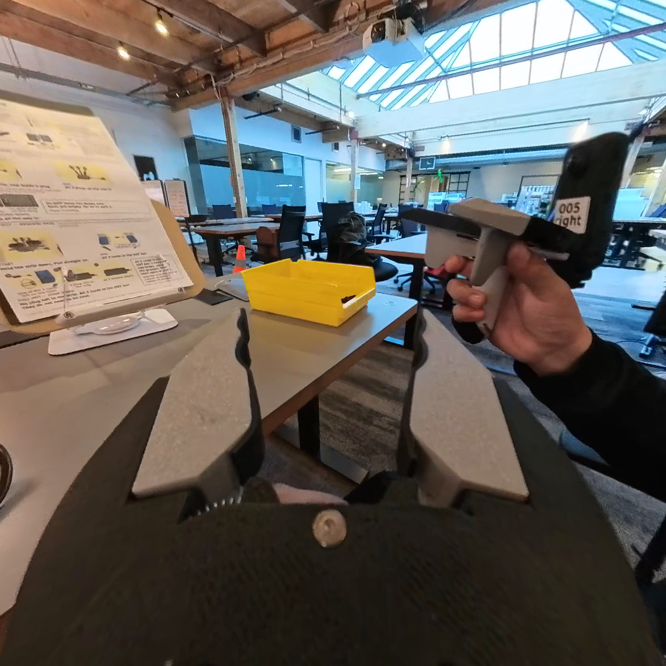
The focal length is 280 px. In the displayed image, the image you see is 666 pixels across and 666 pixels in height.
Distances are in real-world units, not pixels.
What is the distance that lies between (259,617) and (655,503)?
1678 mm

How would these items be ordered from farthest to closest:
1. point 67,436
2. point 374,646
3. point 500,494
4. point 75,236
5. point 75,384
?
1. point 75,236
2. point 75,384
3. point 67,436
4. point 500,494
5. point 374,646

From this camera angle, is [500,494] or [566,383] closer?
[500,494]

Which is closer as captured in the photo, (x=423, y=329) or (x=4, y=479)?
(x=423, y=329)

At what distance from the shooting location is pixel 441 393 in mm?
83

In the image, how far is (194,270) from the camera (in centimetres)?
65.8

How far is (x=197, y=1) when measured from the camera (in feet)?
12.016

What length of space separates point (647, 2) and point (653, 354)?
16.252ft

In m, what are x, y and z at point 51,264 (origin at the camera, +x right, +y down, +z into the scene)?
(-0.483, -0.118, 0.479)

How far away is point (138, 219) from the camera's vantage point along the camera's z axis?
1.965 ft

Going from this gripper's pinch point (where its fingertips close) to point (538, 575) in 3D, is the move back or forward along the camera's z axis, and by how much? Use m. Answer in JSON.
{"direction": "back", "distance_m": 0.107}

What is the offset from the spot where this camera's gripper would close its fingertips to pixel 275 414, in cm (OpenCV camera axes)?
(-8.0, 12.8, 23.7)

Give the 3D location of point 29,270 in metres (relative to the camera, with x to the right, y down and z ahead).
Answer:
(-0.496, -0.103, 0.457)

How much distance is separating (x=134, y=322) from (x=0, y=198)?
28.6 centimetres

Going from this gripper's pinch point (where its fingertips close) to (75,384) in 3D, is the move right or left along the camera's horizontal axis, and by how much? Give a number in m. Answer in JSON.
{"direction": "left", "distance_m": 0.408}

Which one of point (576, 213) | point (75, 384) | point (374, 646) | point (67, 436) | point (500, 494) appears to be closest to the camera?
point (374, 646)

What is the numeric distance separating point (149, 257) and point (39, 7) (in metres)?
5.679

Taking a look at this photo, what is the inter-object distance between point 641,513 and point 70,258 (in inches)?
72.19

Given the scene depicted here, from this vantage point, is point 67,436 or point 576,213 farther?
point 67,436

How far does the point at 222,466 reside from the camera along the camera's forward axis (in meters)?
0.064

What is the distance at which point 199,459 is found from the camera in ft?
0.213

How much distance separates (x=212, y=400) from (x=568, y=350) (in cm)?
30.8

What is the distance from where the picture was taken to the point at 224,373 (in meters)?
0.090

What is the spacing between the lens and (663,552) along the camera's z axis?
0.583 metres

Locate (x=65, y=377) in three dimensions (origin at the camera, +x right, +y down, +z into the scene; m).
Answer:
(-0.443, 0.074, 0.462)

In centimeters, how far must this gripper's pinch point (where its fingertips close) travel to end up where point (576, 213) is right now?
26.4

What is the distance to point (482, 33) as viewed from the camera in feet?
14.602
